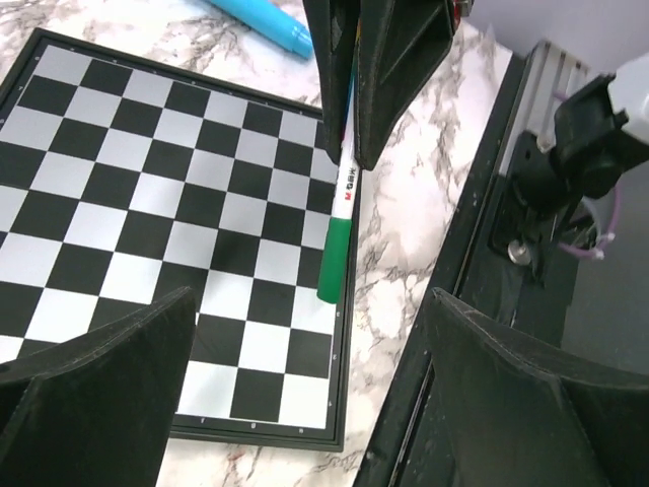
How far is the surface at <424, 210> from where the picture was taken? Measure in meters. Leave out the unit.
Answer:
0.429
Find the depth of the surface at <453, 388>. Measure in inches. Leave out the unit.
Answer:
4.6
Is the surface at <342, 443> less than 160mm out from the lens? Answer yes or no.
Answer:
no
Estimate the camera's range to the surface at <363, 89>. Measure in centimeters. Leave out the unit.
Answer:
16.6
